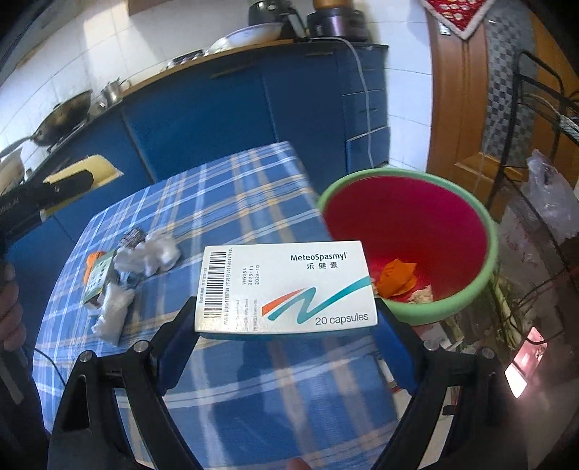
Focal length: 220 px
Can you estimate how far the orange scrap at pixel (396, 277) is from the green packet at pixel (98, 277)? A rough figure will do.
About 52 centimeters.
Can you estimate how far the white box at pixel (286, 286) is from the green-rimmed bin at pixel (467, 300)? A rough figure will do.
About 19 centimeters.
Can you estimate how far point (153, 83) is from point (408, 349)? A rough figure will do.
About 75 centimeters.
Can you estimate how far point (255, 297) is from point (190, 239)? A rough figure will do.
About 20 centimeters.
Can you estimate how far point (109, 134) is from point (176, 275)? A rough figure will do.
About 57 centimeters.
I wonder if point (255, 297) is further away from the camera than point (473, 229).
Nope.
